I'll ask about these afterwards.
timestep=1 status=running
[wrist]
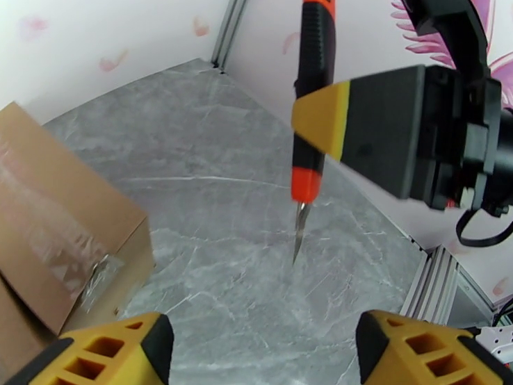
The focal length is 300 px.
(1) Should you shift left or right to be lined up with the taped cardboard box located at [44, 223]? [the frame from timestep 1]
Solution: left
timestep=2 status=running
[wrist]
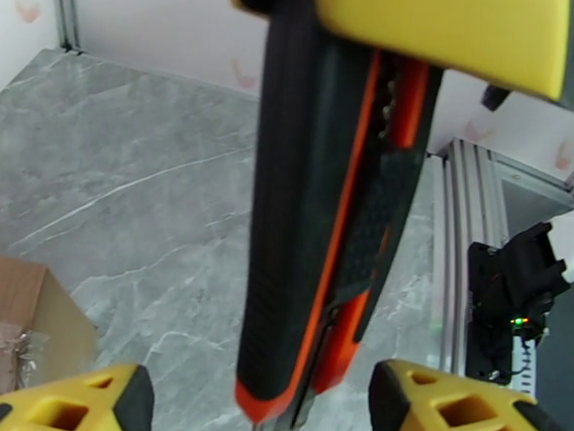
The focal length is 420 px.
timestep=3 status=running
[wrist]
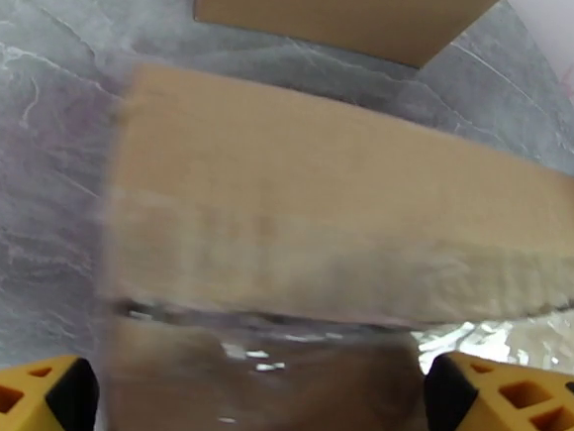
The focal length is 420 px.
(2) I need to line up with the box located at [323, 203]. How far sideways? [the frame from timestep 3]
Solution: right by 1.2 centimeters
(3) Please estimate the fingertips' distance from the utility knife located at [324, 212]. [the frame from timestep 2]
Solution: 5.0 centimeters
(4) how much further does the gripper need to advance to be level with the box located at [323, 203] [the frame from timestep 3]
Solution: 3.2 centimeters
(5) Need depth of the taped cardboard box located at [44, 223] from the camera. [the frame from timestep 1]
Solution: 17.8 centimeters
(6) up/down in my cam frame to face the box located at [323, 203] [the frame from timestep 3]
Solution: up
